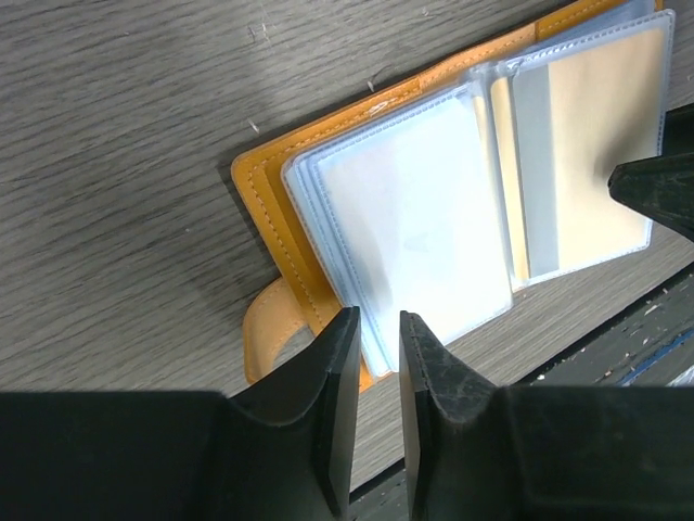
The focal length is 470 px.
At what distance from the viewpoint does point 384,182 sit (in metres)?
0.136

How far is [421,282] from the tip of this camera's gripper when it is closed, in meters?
0.021

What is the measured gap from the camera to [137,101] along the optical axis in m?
0.110

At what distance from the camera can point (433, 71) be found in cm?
13.4

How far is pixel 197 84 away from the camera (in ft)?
0.373

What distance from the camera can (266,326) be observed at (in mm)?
146

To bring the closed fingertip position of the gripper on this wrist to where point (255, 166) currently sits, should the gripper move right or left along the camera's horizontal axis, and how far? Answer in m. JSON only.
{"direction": "left", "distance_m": 0.033}

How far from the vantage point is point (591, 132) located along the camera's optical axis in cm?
14.9

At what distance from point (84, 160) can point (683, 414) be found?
121 millimetres

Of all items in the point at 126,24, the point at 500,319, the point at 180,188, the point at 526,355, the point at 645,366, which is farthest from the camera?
the point at 645,366

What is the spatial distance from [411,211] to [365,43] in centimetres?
4.9

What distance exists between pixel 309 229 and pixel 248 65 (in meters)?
0.044

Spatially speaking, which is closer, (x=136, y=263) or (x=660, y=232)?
(x=136, y=263)

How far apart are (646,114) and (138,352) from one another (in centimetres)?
17.8

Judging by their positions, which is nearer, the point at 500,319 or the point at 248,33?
the point at 248,33

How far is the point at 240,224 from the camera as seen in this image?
0.135 metres

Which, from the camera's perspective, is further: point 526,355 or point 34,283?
point 526,355

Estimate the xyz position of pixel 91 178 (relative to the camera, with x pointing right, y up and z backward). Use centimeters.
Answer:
(-5.9, 1.9, -11.4)

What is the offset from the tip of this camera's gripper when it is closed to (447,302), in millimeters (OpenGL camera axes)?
(27, 4, -17)

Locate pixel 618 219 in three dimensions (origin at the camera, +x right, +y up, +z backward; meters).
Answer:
(0.106, 0.016, -0.173)

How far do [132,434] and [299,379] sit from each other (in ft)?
0.189

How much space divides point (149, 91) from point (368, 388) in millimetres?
133

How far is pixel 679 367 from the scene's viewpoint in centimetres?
32.6

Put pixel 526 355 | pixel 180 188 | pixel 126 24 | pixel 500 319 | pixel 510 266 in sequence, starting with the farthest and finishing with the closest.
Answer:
pixel 526 355, pixel 500 319, pixel 510 266, pixel 180 188, pixel 126 24

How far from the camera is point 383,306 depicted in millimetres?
155

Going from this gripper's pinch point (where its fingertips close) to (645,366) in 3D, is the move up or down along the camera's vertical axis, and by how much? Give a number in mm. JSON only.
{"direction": "down", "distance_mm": 53}

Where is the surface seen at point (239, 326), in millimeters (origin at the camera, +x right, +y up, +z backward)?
(-33, -21, -150)
